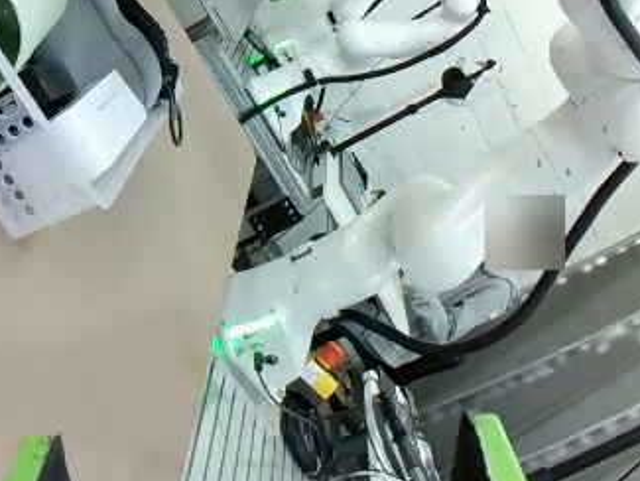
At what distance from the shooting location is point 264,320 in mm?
1029

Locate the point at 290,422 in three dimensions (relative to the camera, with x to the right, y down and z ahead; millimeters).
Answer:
(-43, 292, 1123)

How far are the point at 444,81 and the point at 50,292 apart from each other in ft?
7.01

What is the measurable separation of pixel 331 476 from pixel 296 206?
1.03 metres

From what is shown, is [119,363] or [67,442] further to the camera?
[119,363]

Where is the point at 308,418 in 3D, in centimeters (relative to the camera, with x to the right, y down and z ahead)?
(-1.5, 29.9, 117.7)

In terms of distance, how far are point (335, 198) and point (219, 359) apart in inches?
55.65

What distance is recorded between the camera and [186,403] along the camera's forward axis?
56.7 centimetres

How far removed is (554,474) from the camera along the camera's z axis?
26.97 inches

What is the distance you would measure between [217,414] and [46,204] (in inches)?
21.88

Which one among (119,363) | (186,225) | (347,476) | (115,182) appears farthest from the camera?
(347,476)

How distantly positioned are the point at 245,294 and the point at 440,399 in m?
3.11

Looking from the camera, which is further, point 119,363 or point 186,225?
point 186,225

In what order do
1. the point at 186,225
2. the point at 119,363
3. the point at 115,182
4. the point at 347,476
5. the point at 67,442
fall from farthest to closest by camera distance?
the point at 347,476, the point at 186,225, the point at 119,363, the point at 115,182, the point at 67,442

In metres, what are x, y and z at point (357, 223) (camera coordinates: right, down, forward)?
(0.054, -0.023, 1.014)

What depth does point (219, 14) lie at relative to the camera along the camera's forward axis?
1869 millimetres

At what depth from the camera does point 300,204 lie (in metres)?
2.10

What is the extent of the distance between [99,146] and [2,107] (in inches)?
2.97

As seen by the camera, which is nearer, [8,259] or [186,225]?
[8,259]

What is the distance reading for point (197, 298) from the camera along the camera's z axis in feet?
2.23

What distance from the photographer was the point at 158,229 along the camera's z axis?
2.173 ft

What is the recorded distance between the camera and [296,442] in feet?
3.63

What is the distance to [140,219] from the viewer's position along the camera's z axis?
0.63m
